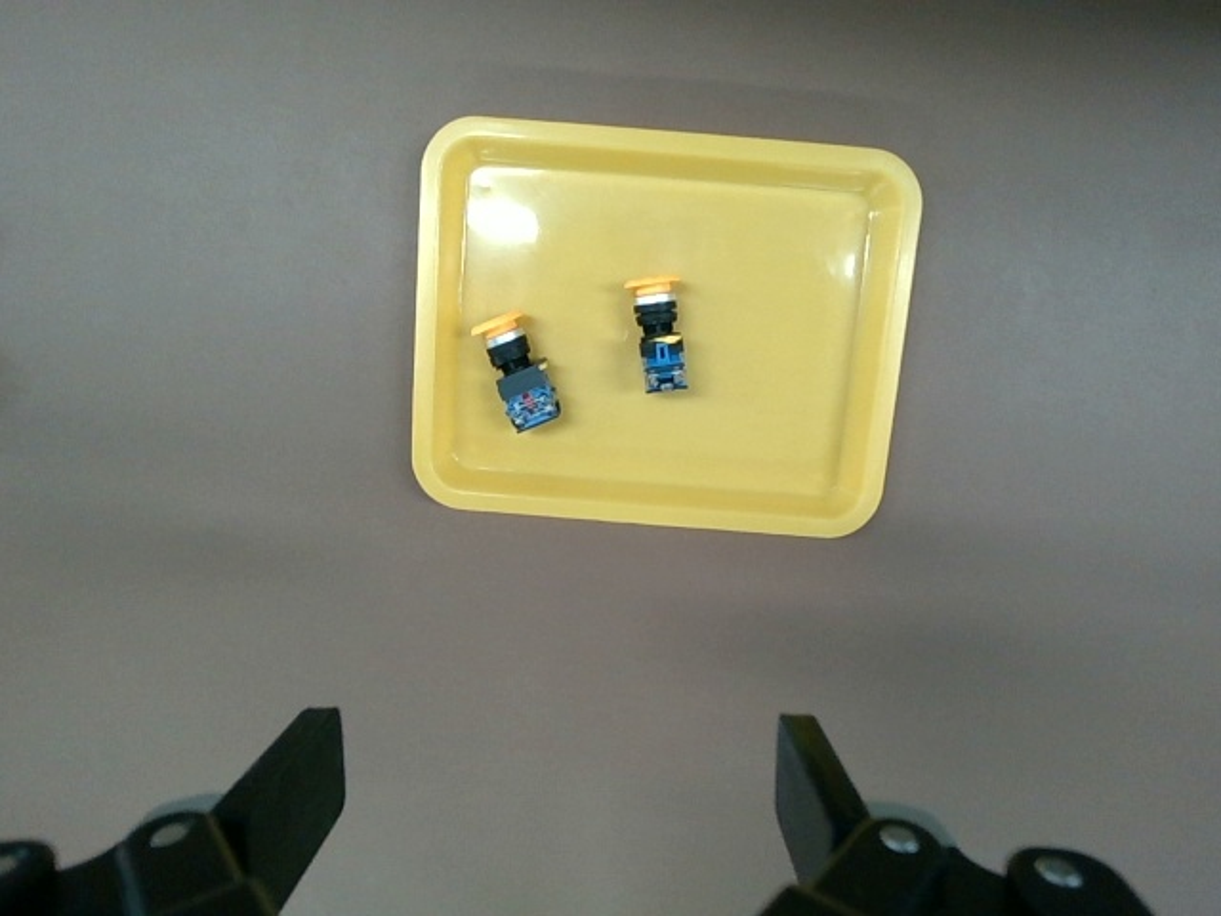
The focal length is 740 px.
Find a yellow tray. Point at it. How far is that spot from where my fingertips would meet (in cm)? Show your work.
Where the fingertips would meet: at (566, 729), depth ≈ 16.4 cm
Yellow tray: at (786, 239), depth ≈ 51.7 cm
Ahead = object depth − fingertip depth = 51.7 − 16.4 = 35.3 cm
Right of the fingertips ≈ 13.1 cm
Down from the fingertips ≈ -21.5 cm
Straight-line distance = √(ahead² + right² + down²) = √(35.3² + 13.1² + (-21.5)²) = 43.4 cm
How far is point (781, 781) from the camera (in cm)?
14.3
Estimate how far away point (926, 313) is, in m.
0.524
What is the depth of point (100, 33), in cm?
50.1
